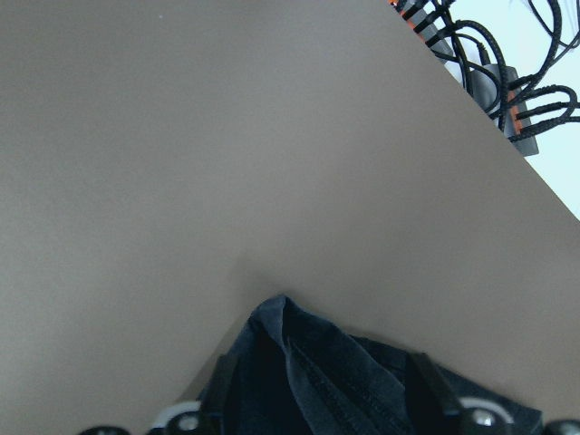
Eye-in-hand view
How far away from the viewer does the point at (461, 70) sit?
0.390m
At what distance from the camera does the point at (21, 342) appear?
0.192m
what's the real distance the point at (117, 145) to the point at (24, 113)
0.046m
